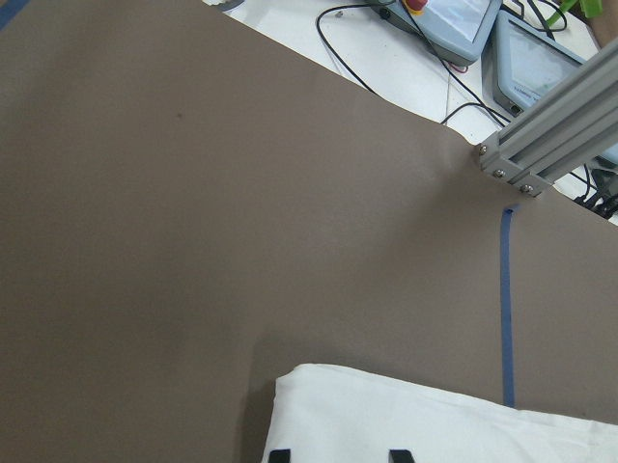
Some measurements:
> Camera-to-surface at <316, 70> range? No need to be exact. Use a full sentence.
The surface at <316, 70> appears at a camera distance of 0.38 meters.
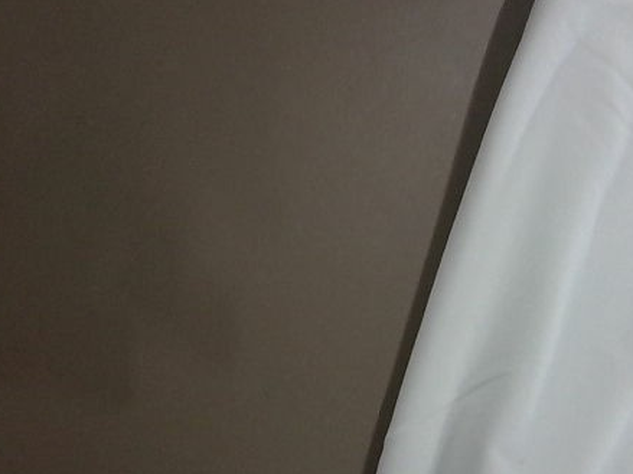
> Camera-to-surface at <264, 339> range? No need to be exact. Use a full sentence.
The surface at <264, 339> appears at a camera distance of 0.24 meters.
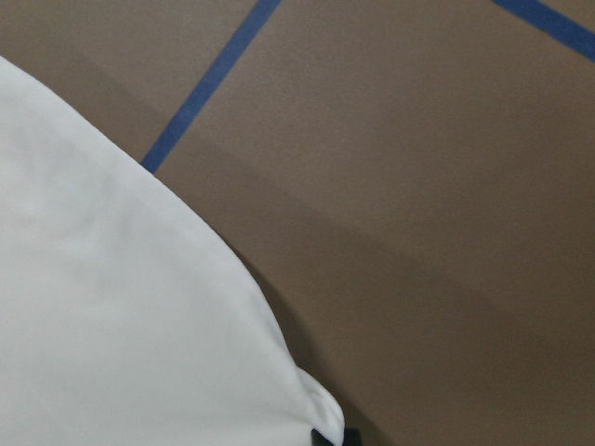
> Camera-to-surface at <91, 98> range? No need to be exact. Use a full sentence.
The surface at <91, 98> appears at a camera distance of 0.23 meters.
